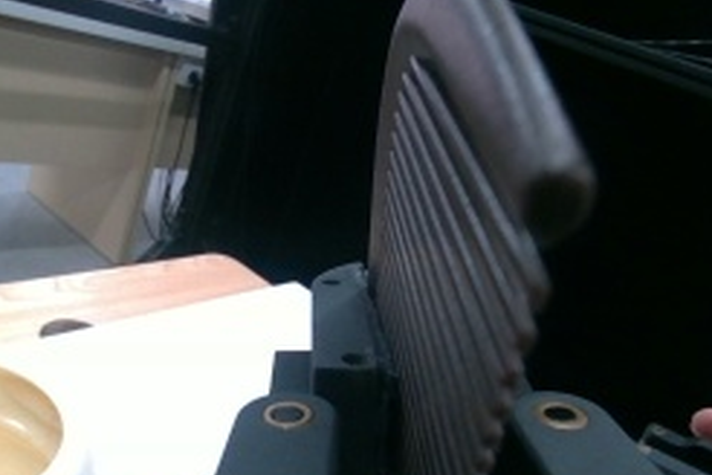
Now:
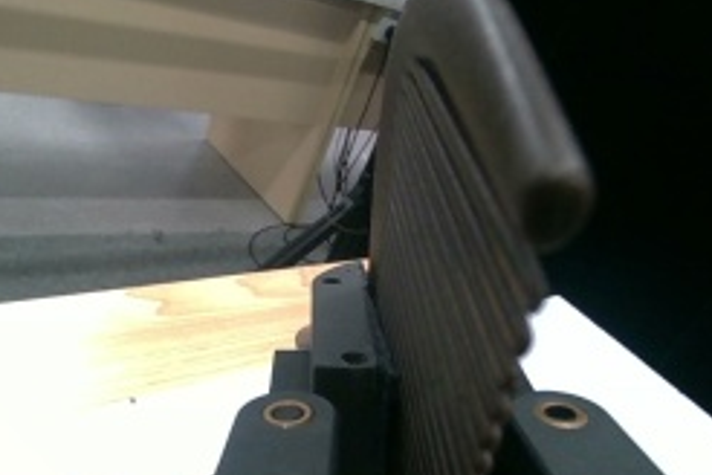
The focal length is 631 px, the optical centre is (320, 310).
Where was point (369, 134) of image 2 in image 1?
[186, 174]
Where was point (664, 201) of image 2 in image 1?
hidden
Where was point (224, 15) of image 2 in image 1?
[22, 67]
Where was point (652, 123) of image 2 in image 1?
hidden
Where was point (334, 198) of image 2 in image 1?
[160, 235]
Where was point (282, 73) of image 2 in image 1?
[91, 120]
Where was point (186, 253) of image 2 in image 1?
hidden
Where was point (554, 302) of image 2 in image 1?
[290, 287]
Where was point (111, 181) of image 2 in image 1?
out of view
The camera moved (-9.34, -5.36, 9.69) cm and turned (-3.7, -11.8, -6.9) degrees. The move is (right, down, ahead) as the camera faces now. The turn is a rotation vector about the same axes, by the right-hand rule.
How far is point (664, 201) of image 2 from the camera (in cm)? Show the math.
In image 1: hidden, so can't triangulate
Estimated depth ≈ 110.6 cm
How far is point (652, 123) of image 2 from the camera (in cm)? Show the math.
In image 1: hidden, so can't triangulate
Estimated depth ≈ 110.0 cm
